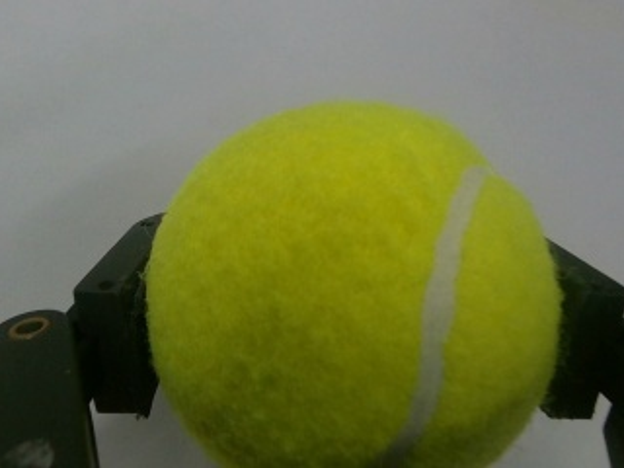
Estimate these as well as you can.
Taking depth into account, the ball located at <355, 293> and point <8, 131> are 13.6 cm apart.
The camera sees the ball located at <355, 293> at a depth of 4.0 cm.
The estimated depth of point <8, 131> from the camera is 12.6 cm.
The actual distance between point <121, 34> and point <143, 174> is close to 5.8 cm.
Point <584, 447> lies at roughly 13.3 cm from the camera.
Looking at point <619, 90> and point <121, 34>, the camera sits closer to point <121, 34>.
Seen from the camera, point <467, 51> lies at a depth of 18.3 cm.
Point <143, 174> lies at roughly 13.1 cm from the camera.
